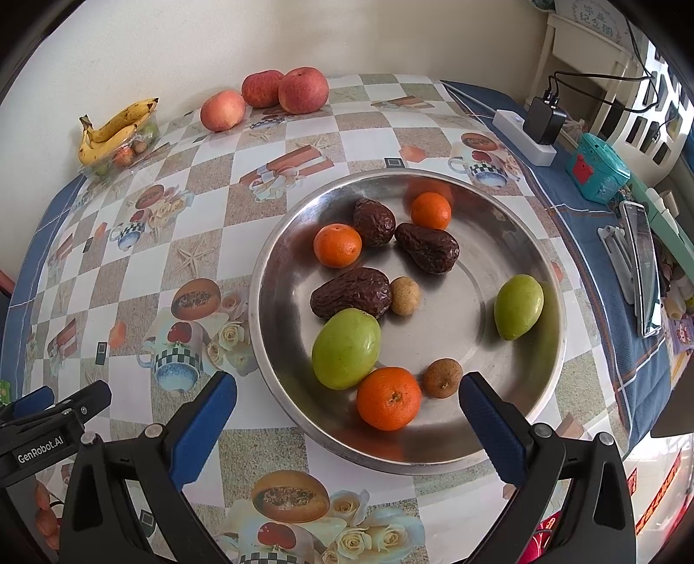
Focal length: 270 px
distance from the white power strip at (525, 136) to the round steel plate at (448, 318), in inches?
It's about 12.5 in.
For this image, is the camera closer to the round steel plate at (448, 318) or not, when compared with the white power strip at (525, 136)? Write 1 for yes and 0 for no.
1
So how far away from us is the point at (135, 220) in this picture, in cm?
About 25.7 cm.
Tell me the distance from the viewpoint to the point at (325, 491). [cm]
The point at (325, 491) sits about 14.1 cm away.
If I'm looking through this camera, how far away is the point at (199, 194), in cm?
Maybe 26.2 cm.
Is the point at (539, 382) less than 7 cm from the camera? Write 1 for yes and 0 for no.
0
